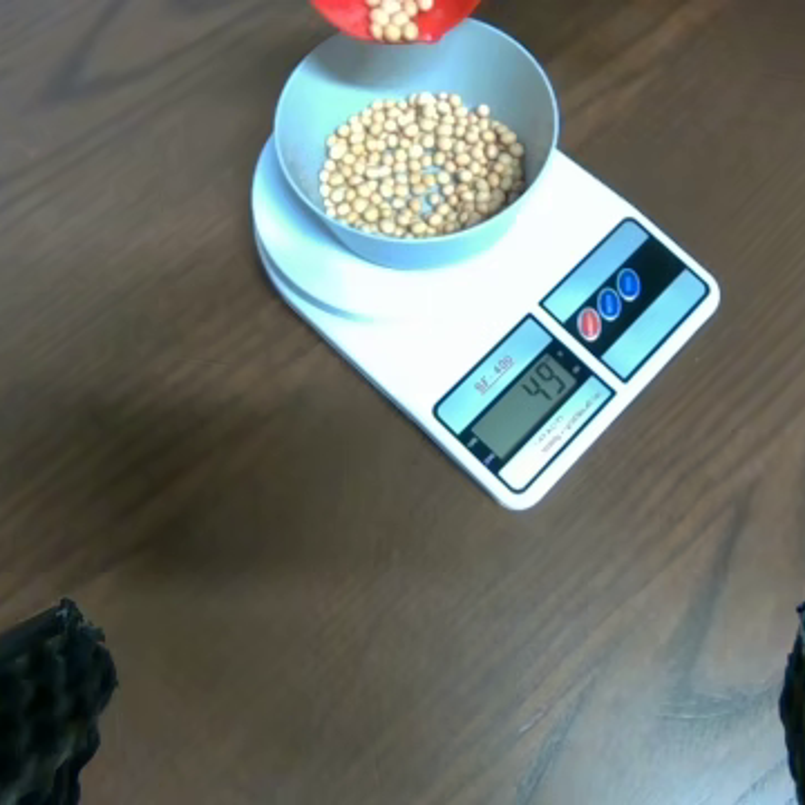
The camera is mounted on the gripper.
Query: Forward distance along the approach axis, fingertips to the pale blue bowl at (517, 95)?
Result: 28.9 cm
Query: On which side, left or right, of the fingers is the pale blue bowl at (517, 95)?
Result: Right
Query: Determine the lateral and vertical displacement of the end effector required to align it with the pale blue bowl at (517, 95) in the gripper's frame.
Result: 3.1 cm to the right; 5.3 cm up
